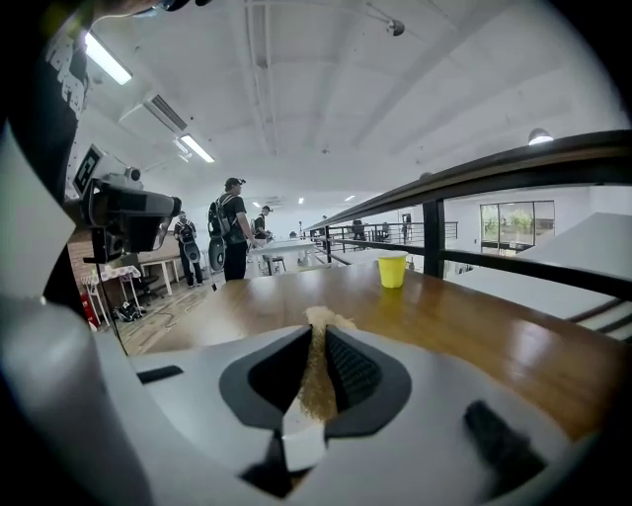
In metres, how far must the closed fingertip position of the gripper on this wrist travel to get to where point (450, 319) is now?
0.22

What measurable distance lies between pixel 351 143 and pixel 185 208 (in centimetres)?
549.1

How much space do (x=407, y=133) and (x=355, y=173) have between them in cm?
191.9

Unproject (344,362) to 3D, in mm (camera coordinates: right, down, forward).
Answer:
(15, 69, 80)

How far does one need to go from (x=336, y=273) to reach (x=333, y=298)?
0.20 metres

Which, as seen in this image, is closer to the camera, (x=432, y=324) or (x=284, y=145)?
(x=432, y=324)

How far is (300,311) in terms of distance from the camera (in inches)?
10.30

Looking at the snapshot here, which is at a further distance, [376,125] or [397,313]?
[376,125]

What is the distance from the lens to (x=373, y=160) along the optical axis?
159.17 inches

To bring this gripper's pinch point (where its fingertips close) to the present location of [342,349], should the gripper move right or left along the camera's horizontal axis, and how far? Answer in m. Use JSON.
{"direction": "right", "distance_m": 0.021}

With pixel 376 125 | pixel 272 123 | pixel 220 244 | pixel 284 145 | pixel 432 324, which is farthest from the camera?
pixel 284 145

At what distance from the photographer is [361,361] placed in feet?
0.22

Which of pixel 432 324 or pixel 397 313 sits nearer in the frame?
pixel 432 324

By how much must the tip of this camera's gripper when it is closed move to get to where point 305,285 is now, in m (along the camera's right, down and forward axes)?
(-0.035, 0.039, 0.301)

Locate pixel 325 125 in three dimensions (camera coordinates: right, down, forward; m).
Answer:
(0.118, -3.105, 2.966)

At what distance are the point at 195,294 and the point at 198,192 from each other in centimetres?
331.4

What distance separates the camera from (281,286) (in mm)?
415

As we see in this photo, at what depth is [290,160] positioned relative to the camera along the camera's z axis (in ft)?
12.39

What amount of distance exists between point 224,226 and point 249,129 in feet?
9.23

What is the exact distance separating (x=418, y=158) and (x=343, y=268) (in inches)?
218.48

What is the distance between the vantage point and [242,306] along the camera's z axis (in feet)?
0.95

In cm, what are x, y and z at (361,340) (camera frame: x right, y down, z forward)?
(2.6, 5.5, 8.2)

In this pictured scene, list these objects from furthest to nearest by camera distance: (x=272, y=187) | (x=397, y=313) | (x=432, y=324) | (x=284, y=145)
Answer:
(x=272, y=187)
(x=284, y=145)
(x=397, y=313)
(x=432, y=324)

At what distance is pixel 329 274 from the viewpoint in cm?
49.5

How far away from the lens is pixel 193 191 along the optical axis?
355.0 cm

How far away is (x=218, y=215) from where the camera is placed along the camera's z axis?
1569 mm

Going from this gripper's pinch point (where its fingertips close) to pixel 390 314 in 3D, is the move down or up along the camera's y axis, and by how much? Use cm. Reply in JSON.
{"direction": "down", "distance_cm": 5.1}
